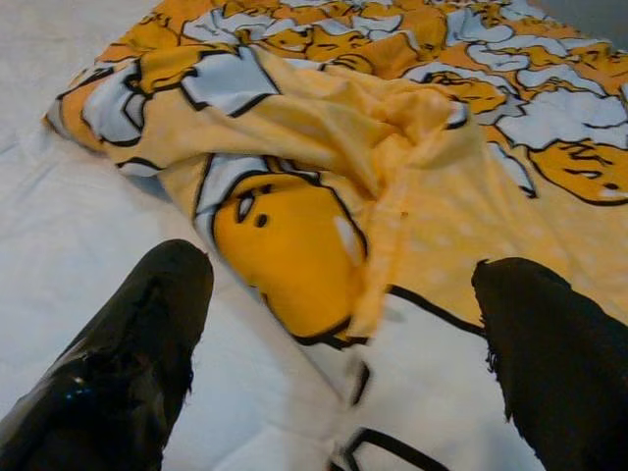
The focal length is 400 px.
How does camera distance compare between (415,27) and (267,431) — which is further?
(415,27)

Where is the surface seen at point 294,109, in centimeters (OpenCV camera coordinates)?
(-1.5, -9.6, 31.1)

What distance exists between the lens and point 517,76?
1.980 ft

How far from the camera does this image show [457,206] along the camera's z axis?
0.289 meters

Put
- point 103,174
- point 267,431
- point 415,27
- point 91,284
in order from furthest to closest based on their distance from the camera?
point 415,27 > point 103,174 > point 91,284 > point 267,431

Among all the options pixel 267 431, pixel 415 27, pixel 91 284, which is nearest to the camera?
pixel 267 431

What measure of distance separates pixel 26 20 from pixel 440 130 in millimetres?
753

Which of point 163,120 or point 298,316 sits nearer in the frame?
point 298,316

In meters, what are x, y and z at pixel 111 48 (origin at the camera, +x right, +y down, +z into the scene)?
(-0.295, -0.268, 0.578)

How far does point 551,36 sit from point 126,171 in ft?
2.734

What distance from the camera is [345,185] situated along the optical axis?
1.049 ft

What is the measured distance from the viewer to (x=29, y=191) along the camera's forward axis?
0.350 m

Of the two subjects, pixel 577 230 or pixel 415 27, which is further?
pixel 415 27

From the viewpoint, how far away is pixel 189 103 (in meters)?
0.303

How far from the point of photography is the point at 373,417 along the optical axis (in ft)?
0.627

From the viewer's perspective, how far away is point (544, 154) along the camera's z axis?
428mm

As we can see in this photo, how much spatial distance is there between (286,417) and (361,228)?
0.140m

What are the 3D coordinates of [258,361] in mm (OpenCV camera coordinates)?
(-34, 80, 246)

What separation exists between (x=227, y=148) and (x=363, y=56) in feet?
1.159

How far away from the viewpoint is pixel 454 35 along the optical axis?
2.385 feet

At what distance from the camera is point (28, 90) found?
49.1cm

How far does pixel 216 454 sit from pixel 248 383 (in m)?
0.040

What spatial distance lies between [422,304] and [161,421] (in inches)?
6.82
